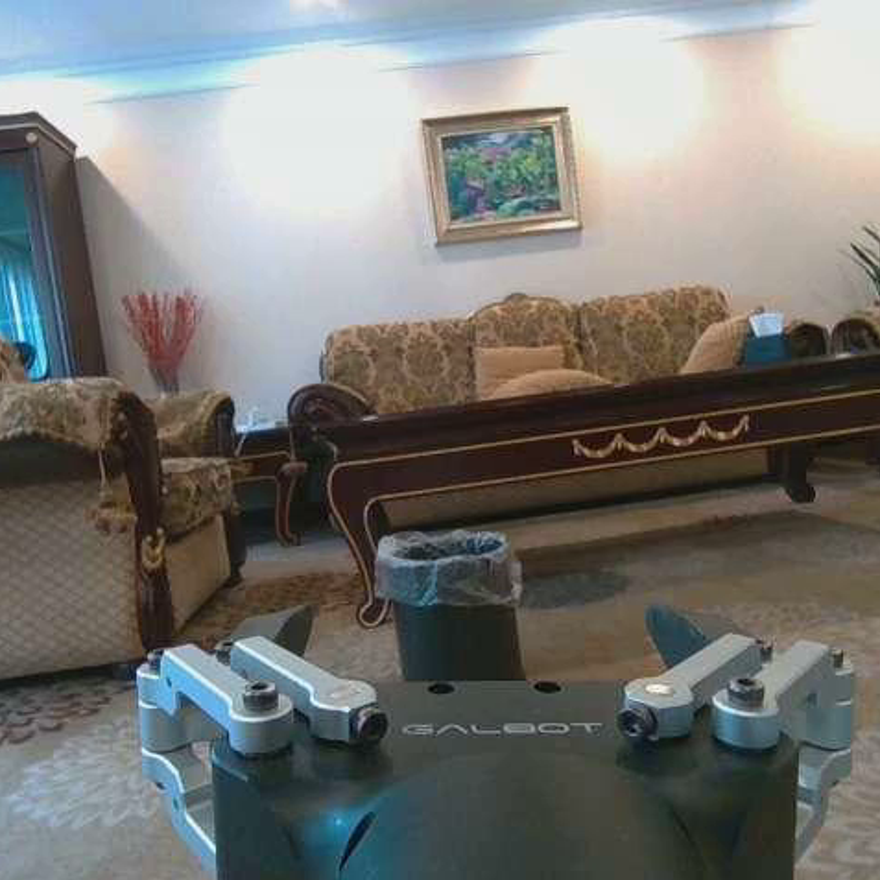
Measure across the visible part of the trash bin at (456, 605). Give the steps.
Real span ≈ 21.4 cm
Opposite edges: (394, 607), (517, 604)
Span in the image = sqrt((517 - 394)^2 + (607 - 604)^2) = 123 px
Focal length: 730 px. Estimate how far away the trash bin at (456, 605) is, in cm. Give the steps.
Distance = focal length * real span / span in the image = 730 * 21.4 / 123 = 127.0 cm
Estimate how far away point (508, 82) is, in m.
3.889
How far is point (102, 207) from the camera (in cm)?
378.8
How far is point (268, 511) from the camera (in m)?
3.615
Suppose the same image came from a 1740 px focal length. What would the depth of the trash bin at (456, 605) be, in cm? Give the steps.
Distance = focal length * real span / span in the image = 1740 * 21.4 / 123 = 302.7 cm
